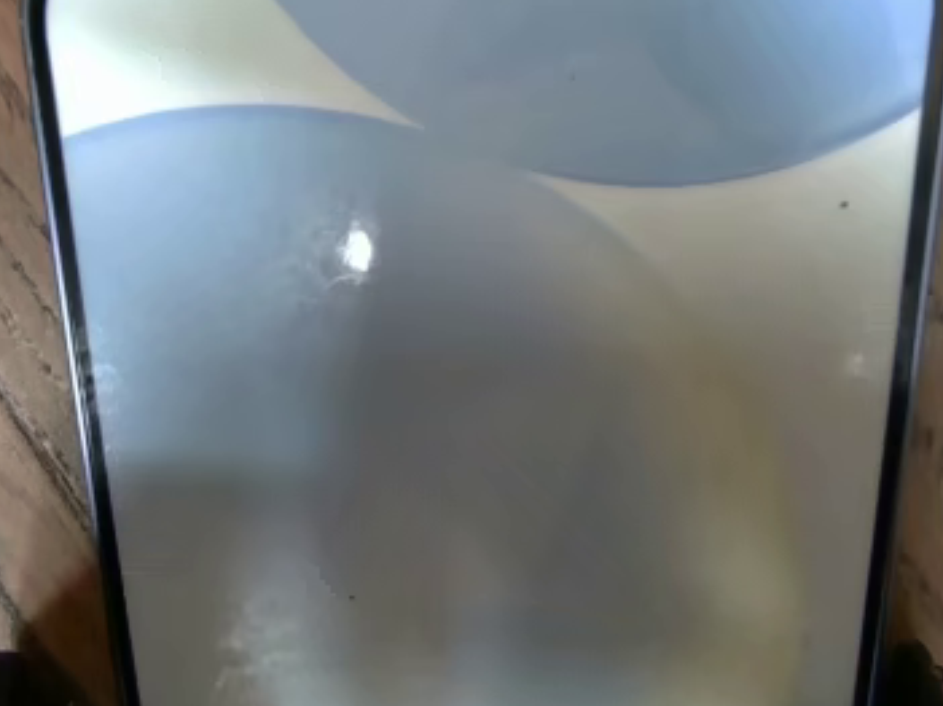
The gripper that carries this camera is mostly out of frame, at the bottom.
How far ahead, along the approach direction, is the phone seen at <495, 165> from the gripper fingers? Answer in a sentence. Counting only the direction the gripper points, the phone seen at <495, 165> is ahead of the jaw tips by 0.8 cm.
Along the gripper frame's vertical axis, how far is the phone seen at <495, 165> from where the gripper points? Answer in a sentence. In the gripper's frame, the vertical correction needed to align with the phone seen at <495, 165> is 5.6 cm up.
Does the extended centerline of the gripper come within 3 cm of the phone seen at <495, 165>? No
